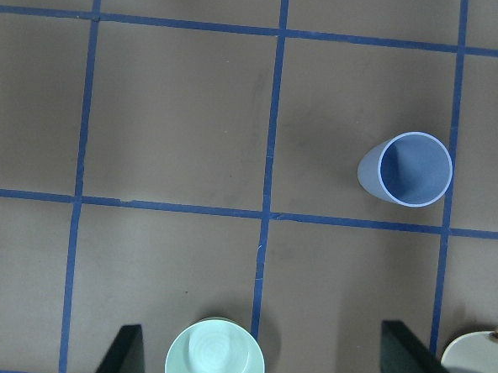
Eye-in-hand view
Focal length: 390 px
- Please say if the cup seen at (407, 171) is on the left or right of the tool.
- For the cup seen at (407, 171), it's right.
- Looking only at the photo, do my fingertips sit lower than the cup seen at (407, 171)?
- Yes.
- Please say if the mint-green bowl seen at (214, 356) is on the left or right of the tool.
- For the mint-green bowl seen at (214, 356), it's left.
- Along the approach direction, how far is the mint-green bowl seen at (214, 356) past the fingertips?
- That'd be 33.3 centimetres.
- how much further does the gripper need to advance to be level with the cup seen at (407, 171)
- 33.0 centimetres from the fingertips.
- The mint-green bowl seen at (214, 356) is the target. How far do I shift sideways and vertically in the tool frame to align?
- You'd move 3.4 centimetres to the left and 19.1 centimetres down.
